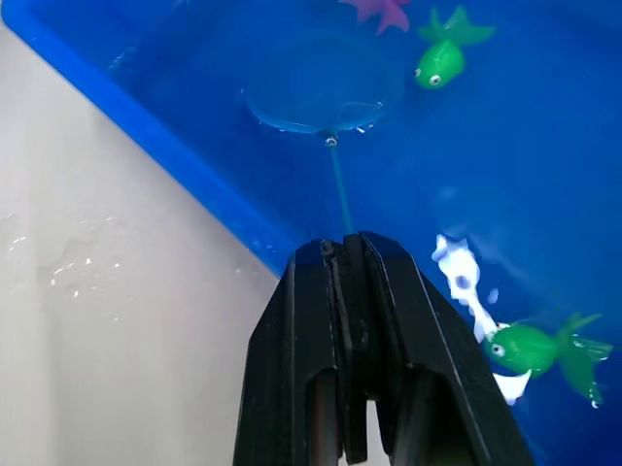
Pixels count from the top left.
Quick one: depth of the spot at x=425, y=72? Reply in plain English.
The camera is 159 mm from the spot at x=425, y=72.
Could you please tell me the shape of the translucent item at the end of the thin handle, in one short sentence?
It has a rounded shape.
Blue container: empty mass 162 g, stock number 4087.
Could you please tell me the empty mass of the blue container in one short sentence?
The blue container has an empty mass of 162 g.
Under 300 mm from the camera, the spot at x=52, y=30?
Yep.
Can you tell me which is farther away, the green fish located at x=538, y=352 or the spot at x=64, y=257? Reply in plain English.
The more distant is the spot at x=64, y=257.
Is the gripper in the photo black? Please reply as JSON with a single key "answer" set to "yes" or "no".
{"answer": "yes"}
Depth estimate for the spot at x=105, y=183, please. Reply in plain English.
Roughly 200 mm.
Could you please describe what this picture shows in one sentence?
A black gripper reaches over a blue plastic container holding small toy fish and a translucent round object with a thin handle, beside a wet, pale surface.
